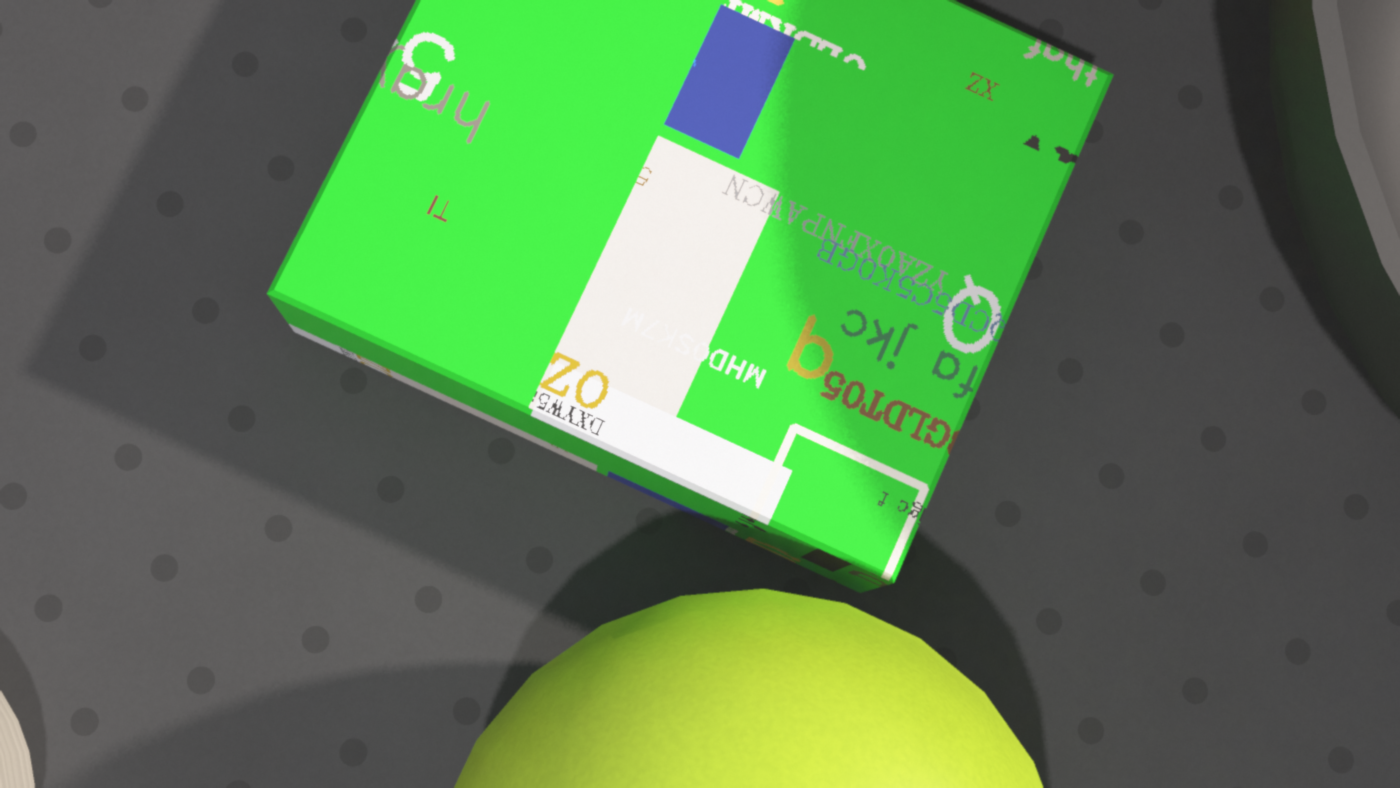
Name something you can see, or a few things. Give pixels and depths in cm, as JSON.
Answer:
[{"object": "box", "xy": [702, 242], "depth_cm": 25.7}]

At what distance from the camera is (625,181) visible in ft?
0.843

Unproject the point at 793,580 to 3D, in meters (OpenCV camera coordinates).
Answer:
(0.014, 0.028, 0.280)

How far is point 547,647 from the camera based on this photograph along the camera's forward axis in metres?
0.276

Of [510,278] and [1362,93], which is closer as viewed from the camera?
[510,278]

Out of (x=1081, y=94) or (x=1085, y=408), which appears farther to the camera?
(x=1085, y=408)

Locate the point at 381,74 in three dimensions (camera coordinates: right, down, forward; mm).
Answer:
(-43, -43, 257)

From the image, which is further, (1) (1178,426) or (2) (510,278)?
(1) (1178,426)

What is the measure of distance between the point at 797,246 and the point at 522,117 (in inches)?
1.62

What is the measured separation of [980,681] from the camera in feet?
0.919

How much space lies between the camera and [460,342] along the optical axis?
25.2 cm

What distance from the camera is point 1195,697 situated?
0.282 metres

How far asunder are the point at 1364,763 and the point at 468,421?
14.3cm

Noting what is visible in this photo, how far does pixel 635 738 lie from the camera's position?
0.210m

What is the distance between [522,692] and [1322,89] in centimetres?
11.9

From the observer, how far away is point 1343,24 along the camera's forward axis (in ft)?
0.917

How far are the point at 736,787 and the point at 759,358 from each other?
0.226ft

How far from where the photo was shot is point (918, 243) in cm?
25.9
